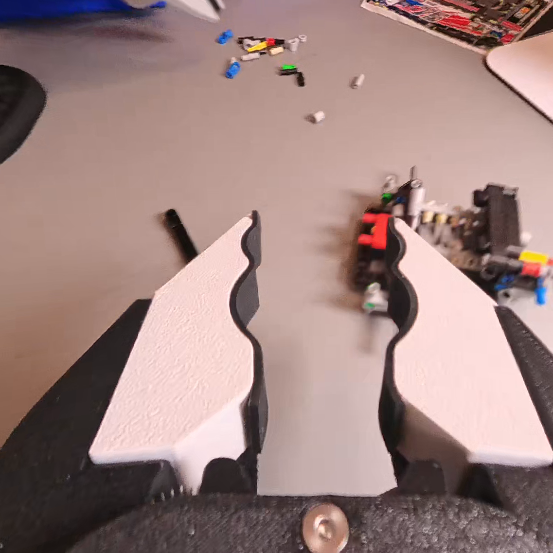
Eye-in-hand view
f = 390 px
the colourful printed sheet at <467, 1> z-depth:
15.4in
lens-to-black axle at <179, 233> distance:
10.1in
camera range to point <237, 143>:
12.1in
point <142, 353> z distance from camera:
3.3in
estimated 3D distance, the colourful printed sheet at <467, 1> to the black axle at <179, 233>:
16.2in
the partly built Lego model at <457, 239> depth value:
8.1in
